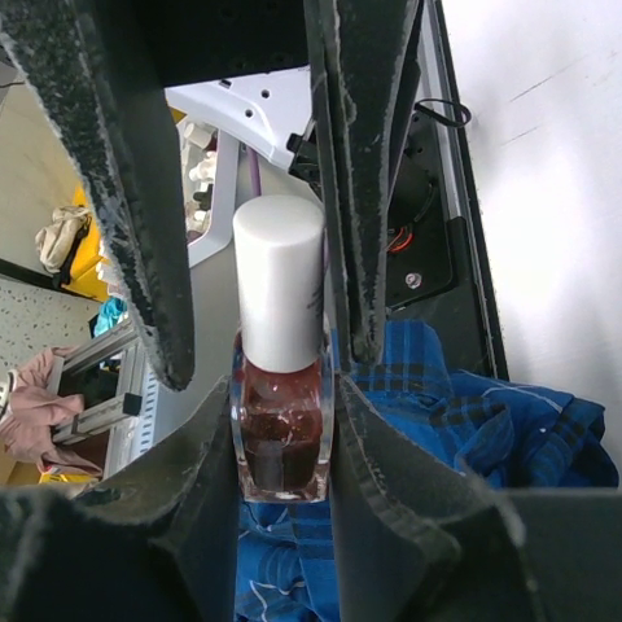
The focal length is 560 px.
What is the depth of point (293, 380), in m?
0.107
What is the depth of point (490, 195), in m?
0.458
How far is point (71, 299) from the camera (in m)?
2.672
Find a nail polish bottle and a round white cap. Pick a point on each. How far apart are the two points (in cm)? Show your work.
Nail polish bottle: at (283, 381), depth ~ 10.7 cm
Round white cap: at (279, 220), depth ~ 9.1 cm
Gap in the image plane ~ 2.8 cm
Depth gap = 10.7 - 9.1 = 1.6 cm
Total distance = sqrt(gap in the image plane**2 + depth gap**2) = sqrt(2.8**2 + 1.6**2) = 3.2 cm
